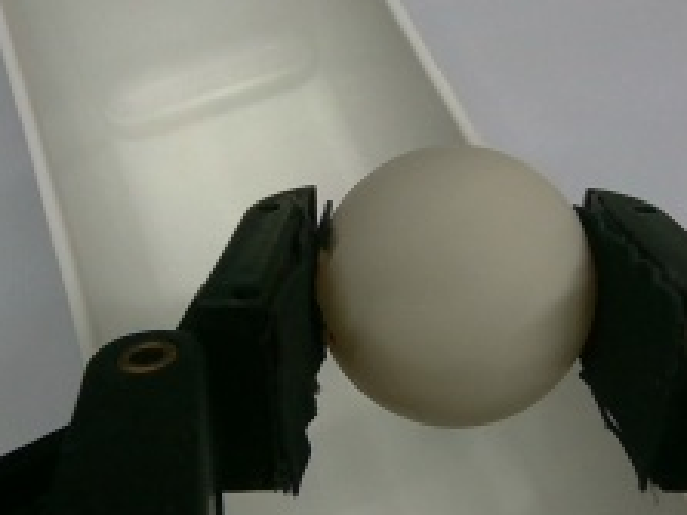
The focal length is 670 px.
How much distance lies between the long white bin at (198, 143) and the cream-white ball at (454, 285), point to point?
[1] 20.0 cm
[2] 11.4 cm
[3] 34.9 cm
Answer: [1]
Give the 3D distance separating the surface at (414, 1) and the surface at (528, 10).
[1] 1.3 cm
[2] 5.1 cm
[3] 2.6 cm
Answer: [2]
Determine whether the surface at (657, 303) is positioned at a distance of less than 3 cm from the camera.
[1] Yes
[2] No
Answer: [2]
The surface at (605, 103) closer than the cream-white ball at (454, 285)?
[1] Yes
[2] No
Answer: [2]
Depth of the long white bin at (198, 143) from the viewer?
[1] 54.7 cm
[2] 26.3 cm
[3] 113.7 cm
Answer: [2]
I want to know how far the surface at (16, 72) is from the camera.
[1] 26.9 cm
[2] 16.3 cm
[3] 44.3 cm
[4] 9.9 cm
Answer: [2]
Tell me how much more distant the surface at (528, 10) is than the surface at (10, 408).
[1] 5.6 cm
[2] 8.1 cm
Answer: [1]
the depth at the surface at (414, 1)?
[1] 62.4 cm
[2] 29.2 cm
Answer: [2]
